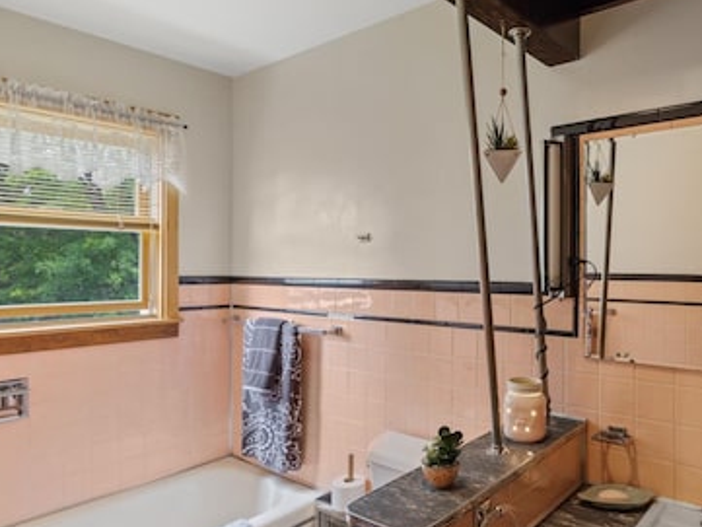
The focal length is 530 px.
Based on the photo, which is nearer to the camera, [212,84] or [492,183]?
[492,183]

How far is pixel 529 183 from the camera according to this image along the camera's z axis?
1.53 m

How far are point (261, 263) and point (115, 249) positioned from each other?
0.69 m

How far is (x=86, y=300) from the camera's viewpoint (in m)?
2.75

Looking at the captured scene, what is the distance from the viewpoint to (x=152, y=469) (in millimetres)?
2799

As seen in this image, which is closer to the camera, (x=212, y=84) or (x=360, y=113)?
(x=360, y=113)

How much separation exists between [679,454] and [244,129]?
101 inches

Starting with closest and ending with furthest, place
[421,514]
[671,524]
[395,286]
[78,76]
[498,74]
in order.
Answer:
[421,514], [671,524], [498,74], [395,286], [78,76]

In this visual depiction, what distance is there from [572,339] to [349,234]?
1.12 metres

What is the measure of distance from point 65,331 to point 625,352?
7.65 ft

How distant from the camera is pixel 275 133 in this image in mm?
2817

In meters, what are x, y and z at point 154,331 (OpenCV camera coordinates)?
(-0.94, 0.34, 2.82)

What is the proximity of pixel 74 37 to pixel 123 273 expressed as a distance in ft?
3.57

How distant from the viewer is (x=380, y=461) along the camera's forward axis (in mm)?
2065

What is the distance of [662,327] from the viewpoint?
143 cm

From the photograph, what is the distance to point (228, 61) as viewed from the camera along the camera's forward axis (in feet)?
9.40

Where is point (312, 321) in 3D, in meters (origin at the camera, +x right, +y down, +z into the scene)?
(-0.16, 0.28, 2.58)

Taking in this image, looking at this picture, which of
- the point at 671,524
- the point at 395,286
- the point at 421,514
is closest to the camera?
the point at 421,514

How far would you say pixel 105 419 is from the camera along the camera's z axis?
2666 mm

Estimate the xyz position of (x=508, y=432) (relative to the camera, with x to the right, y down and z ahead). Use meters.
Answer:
(0.46, 0.49, 1.47)

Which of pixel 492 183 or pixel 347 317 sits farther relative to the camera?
pixel 347 317

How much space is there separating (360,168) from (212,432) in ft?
5.55

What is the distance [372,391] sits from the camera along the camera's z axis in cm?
228
